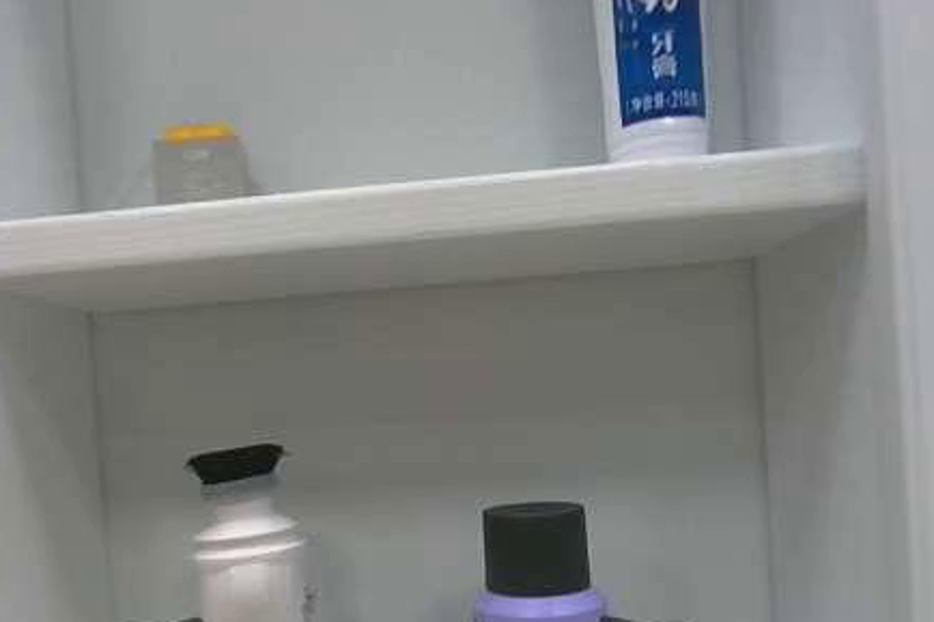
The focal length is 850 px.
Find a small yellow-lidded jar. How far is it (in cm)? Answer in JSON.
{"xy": [199, 164], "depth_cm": 30.9}
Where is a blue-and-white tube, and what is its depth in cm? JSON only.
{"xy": [657, 31], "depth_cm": 27.4}
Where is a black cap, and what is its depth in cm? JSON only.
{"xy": [536, 552], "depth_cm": 26.6}
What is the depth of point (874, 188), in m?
0.223
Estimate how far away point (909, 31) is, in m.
0.212
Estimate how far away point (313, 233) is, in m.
0.249
